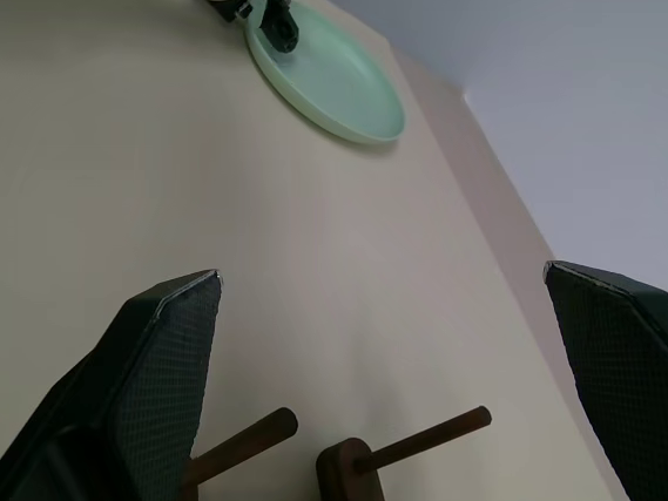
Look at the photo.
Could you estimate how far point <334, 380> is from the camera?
26.8 centimeters

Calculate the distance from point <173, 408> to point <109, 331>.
1.6 centimeters

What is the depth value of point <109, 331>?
7.0 centimeters

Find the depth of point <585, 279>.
8.4 centimeters

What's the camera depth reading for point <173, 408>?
7.5 centimeters

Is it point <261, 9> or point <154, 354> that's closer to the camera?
point <154, 354>

